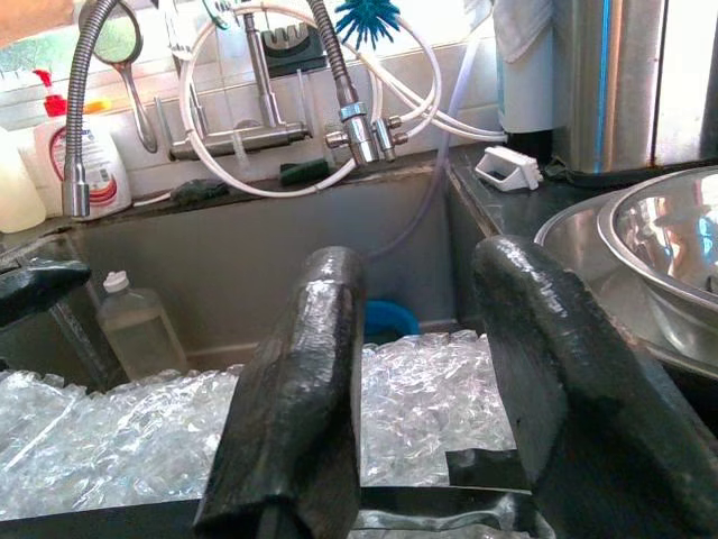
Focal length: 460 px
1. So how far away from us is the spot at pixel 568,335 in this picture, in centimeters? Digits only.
6.1
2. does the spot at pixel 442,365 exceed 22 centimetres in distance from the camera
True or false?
false
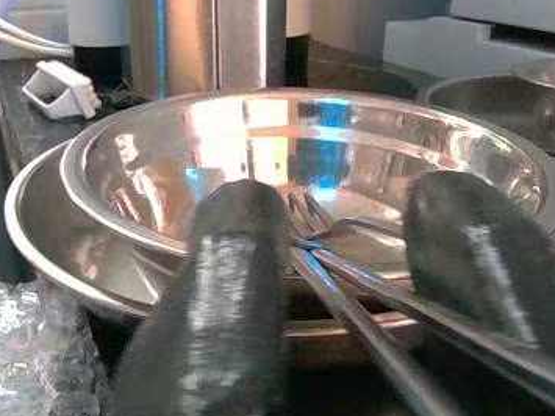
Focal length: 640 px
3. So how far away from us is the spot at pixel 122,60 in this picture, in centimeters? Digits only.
44.1
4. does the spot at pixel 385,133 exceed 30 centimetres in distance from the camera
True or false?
false
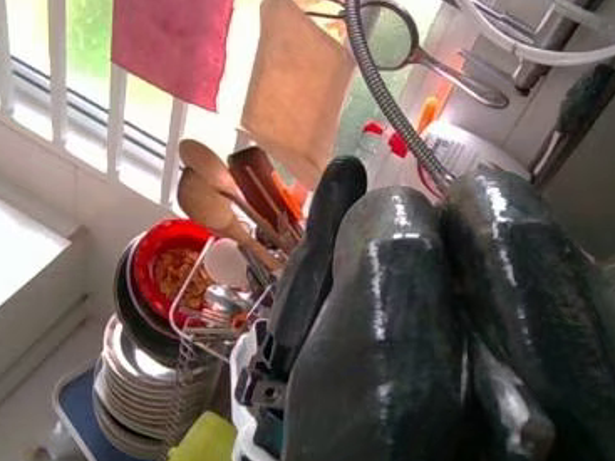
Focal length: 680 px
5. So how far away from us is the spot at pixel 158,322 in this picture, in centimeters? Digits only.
86.0
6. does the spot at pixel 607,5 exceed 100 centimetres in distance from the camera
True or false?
false
